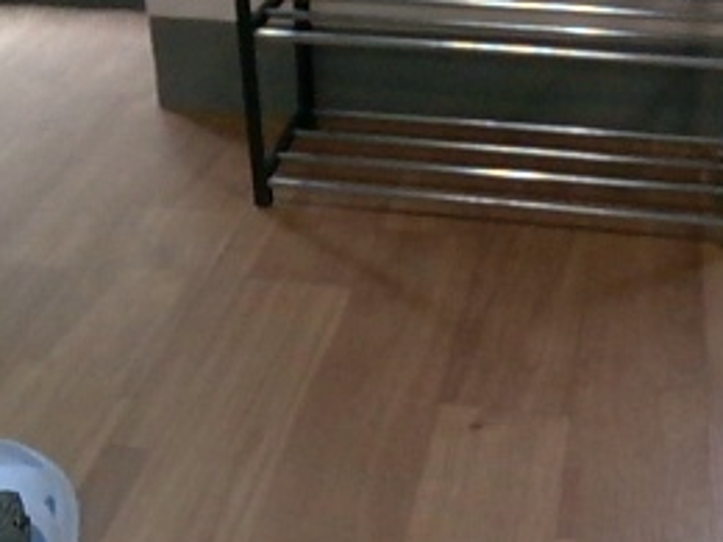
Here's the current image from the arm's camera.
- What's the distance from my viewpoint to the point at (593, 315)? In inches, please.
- 39.5 inches
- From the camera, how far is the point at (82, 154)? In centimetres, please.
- 129.1 centimetres
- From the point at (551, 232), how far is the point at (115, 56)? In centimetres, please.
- 72.9 centimetres
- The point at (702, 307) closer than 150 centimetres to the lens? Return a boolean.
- true
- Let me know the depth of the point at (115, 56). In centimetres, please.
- 155.4 centimetres
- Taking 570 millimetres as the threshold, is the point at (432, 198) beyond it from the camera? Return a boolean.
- true
